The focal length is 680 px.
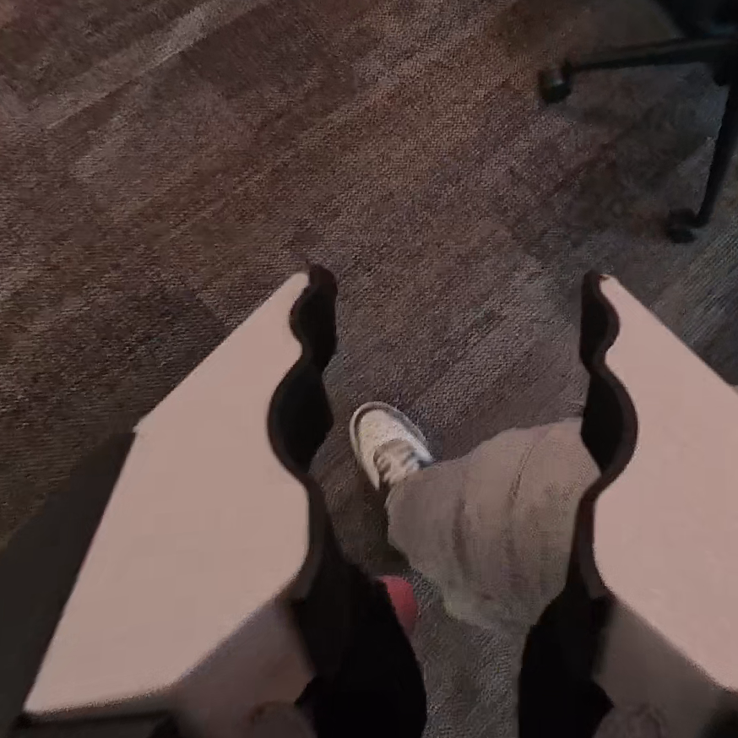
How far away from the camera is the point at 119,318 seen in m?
1.188

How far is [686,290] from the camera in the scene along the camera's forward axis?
127.8 centimetres

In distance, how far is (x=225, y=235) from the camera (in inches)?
48.46

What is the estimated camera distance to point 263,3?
52.48 inches

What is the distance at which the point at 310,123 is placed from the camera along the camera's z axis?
128.8 cm

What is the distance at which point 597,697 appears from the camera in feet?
0.952

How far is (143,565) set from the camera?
3.11 inches

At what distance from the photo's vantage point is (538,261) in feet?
4.152

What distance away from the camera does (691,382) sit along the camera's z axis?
9.7cm
